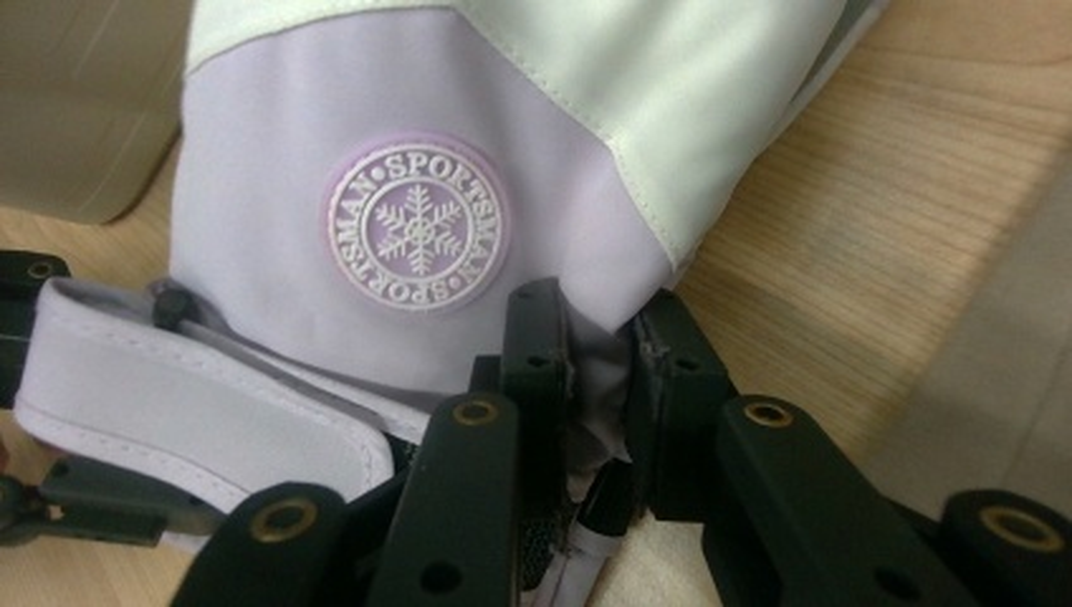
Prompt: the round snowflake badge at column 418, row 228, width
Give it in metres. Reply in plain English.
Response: The span of the round snowflake badge at column 418, row 228 from edge to edge is 0.028 metres.

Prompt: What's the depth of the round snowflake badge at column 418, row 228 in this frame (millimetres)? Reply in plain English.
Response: Relative to the camera, the round snowflake badge at column 418, row 228 sits at a depth of 89 millimetres.

